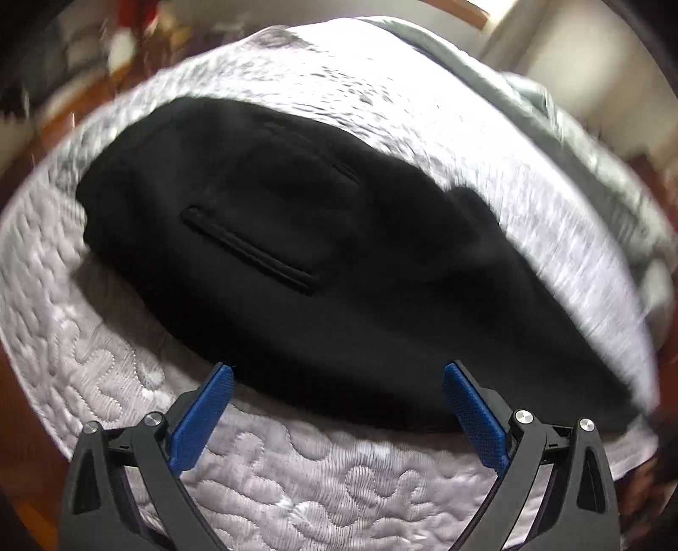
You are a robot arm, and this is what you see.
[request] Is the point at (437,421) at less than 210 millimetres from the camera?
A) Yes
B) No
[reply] A) Yes
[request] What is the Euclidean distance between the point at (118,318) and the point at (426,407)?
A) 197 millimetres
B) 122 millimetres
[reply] A) 197 millimetres
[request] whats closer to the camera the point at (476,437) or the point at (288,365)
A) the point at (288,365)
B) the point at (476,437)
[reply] B) the point at (476,437)
